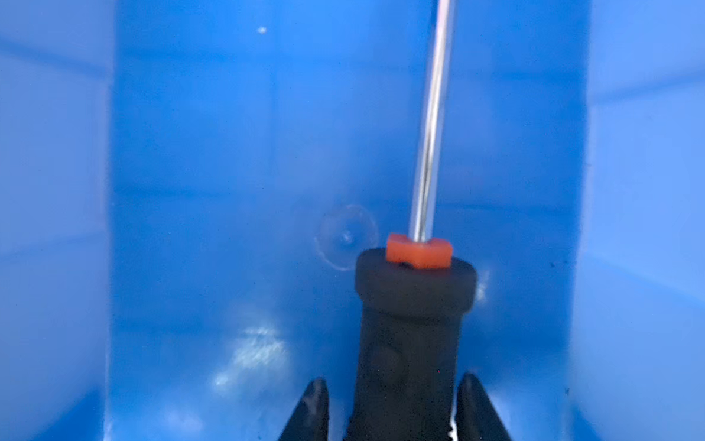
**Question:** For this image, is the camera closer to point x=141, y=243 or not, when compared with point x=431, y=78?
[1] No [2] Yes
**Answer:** 1

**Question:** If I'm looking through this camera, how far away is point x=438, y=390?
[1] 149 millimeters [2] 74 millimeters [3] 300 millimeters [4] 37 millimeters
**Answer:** 2

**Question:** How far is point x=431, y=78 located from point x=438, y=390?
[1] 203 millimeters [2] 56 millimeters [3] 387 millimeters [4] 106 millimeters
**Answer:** 2

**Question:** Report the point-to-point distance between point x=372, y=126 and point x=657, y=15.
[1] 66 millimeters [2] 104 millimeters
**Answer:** 1

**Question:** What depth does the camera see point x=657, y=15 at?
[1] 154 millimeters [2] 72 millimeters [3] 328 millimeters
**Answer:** 2

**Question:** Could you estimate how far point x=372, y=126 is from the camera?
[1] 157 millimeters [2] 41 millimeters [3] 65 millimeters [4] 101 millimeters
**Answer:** 4

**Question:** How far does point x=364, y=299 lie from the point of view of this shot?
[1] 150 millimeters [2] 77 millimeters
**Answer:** 2

